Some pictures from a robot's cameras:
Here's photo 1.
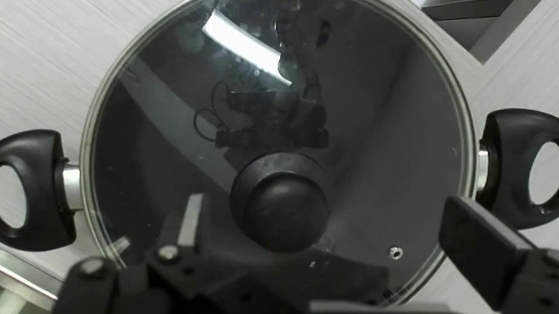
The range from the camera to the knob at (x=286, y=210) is 23.0cm.
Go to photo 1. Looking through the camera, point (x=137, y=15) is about 33.4cm away.
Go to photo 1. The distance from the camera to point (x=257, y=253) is 27.3cm.
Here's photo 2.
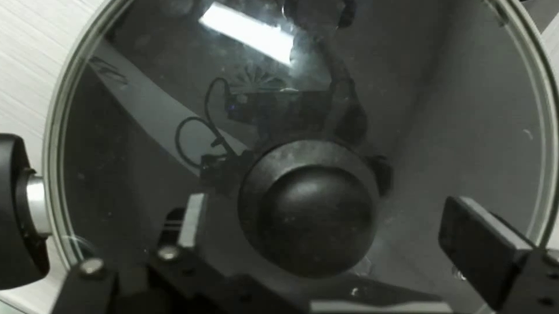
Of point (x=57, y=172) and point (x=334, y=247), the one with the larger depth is point (x=57, y=172).
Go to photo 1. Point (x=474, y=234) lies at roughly 14.4cm from the camera.
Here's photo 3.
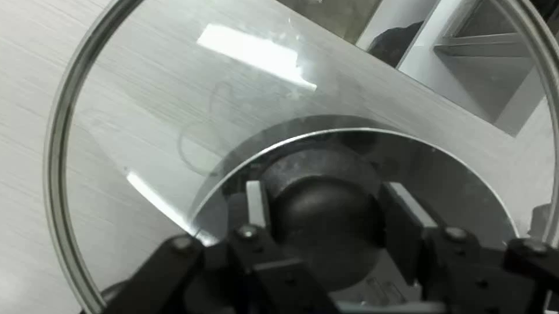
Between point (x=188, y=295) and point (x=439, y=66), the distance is 32.5cm.
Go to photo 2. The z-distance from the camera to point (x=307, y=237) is 17.2cm.
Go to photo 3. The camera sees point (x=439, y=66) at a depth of 36.9cm.
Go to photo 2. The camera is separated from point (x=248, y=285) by 9.5cm.
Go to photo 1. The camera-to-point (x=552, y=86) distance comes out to 38.7cm.
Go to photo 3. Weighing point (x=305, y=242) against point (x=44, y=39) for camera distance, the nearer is point (x=305, y=242).
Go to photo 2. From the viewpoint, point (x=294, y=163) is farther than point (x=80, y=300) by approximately 8.5cm.
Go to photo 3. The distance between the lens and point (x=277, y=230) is 15.9cm.
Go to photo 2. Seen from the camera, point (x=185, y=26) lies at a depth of 18.8cm.
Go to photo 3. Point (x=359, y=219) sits 15.8cm from the camera.
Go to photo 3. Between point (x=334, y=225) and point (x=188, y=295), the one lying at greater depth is point (x=334, y=225).
